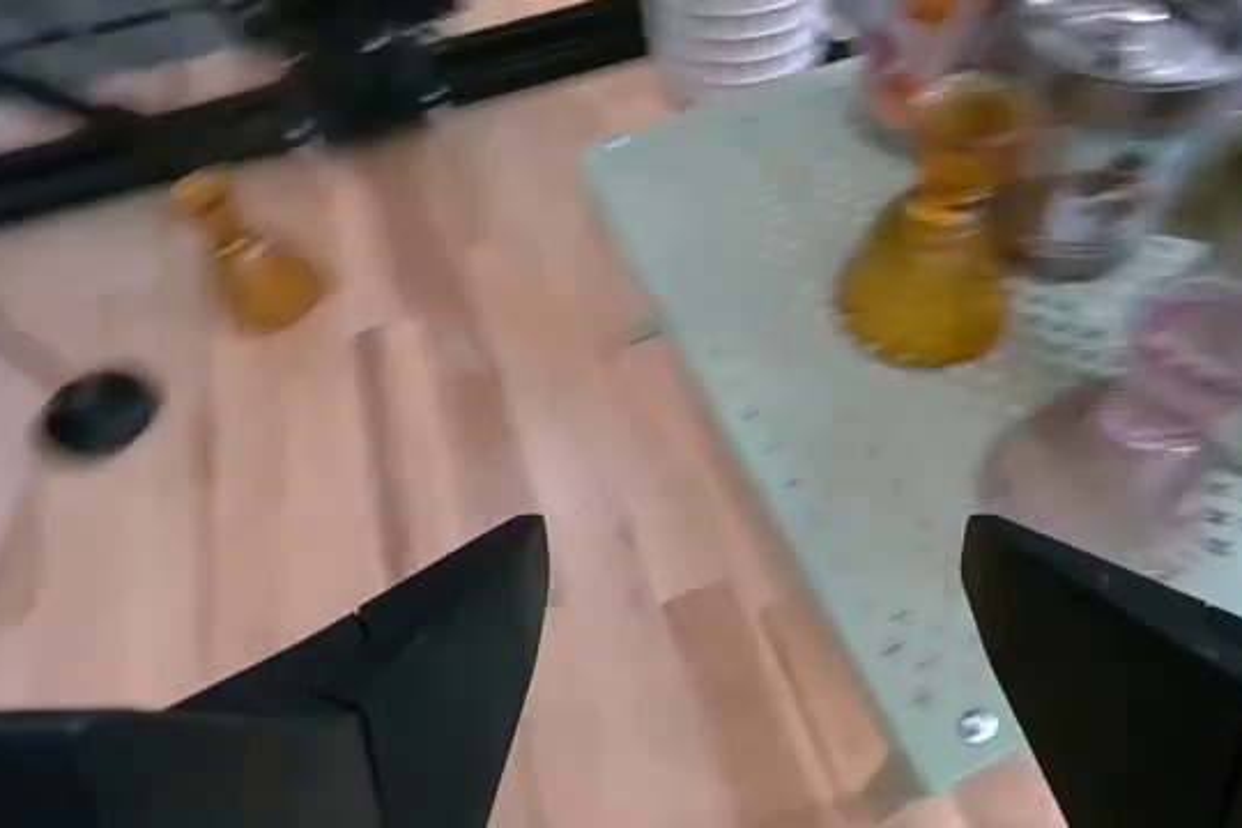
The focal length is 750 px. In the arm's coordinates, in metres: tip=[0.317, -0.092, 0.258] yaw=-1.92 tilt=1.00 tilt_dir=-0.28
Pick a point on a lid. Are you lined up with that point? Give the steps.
Lid: pixel (1137, 42)
Spot straight below the gripper: (784, 824)
Gap right in the picture ≈ 0.134 m
Gap up in the picture ≈ 0.205 m
Picture right, in the arm's axes = (cos(yaw), sin(yaw)) = (cos(-1.92), sin(-1.92)) = (-0.342, -0.940)
Picture up, in the arm's axes = (-sin(yaw), cos(yaw)) = (0.940, -0.342)
Move = gap right × picture right + gap up × picture up = 0.134 × (-0.342, -0.940) + 0.205 × (0.940, -0.342) = (0.147, -0.196) m
Target = tip + move = (0.317, -0.092) + (0.147, -0.196) = (0.464, -0.288) m
Distance to move = √(0.147² + (-0.196)²) = 0.245 m
Lined up (within 0.02 m)? 0.245 ≥ 0.02, so no
